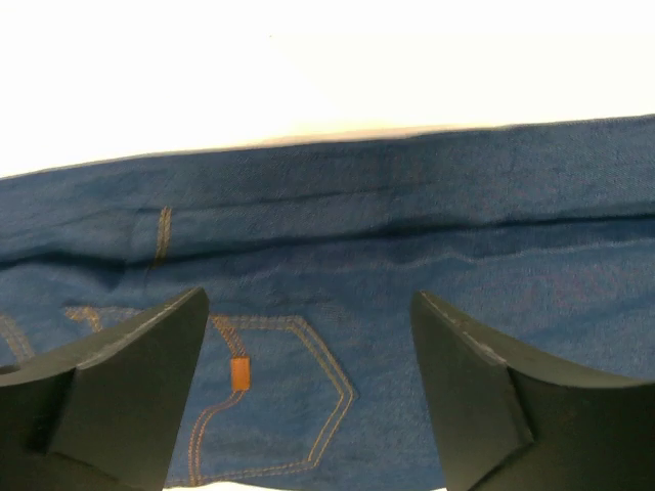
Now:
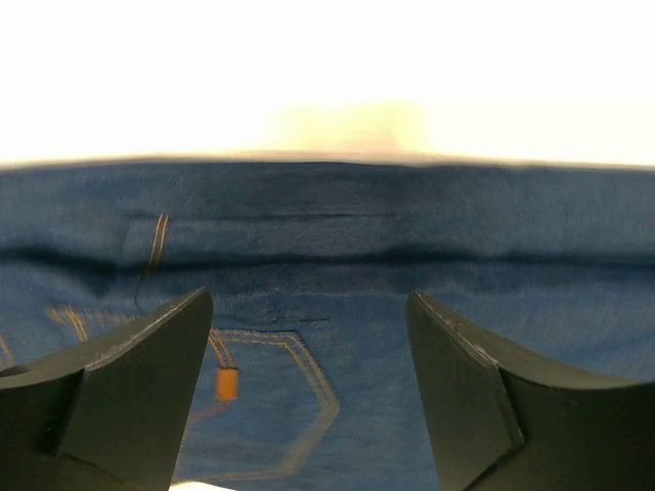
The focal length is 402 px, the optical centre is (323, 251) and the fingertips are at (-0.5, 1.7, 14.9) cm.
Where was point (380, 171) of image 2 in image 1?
[365, 147]
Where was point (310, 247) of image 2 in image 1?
[307, 228]
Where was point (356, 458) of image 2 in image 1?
[378, 446]
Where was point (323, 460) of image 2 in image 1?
[345, 451]
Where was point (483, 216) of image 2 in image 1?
[474, 182]
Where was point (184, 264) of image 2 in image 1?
[189, 254]
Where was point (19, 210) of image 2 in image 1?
[33, 213]
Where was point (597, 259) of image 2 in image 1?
[595, 214]
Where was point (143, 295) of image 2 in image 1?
[152, 287]
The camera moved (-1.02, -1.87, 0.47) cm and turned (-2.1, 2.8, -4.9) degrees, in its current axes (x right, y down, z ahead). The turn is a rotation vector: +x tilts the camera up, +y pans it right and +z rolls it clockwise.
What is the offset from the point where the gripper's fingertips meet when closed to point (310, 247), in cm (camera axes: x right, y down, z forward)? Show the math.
In image 1: (307, 228)
Lens distortion: small
Without the rotation = (307, 228) rotated by (2.1, -2.8, 4.9) degrees = (290, 211)
Parallax in y = 211 - 247 = -36 px
Pixels from centre = 211 - 251 = -40 px
Depth = (focal length * move down - pixels from centre * move ahead) / parallax = (402 * (-1.87) - (-40) * 0.47) / (-36) = (-751.74 - (-18.8)) / (-36) = -732.94 / (-36) = 20.4 cm
Right of the camera = (x - centre x) * depth / focal length = (310 - 323) * 20.4 / 402 = -0.7 cm
Down from the camera = (y - centre y) * depth / focal length = (247 - 251) * 20.4 / 402 = -0.2 cm
Offset = (right, down, depth) - fingertips = (-0.7, -0.2, 20.4) - (-0.5, 1.7, 14.9) = (-0.2, -1.9, 5.5) cm
Between the fingers? no
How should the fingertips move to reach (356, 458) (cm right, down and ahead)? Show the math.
In image 1: (378, 446)
Lens distortion: small
Without the rotation = (378, 446) rotated by (2.1, -2.8, 4.9) degrees = (342, 430)
Parallax in y = 430 - 458 = -28 px
Pixels from centre = 430 - 251 = 179 px
Depth = (focal length * move down - pixels from centre * move ahead) / parallax = (402 * (-1.87) - 179 * 0.47) / (-28) = (-751.74 - 84.13) / (-28) = -835.87 / (-28) = 29.9 cm
Right of the camera ~ 2.5 cm
Down from the camera ~ 15.6 cm
Offset = (right, down, depth) - fingertips = (2.5, 15.6, 29.9) - (-0.5, 1.7, 14.9) = (3.0, 13.9, 15.0) cm
Between the fingers? no
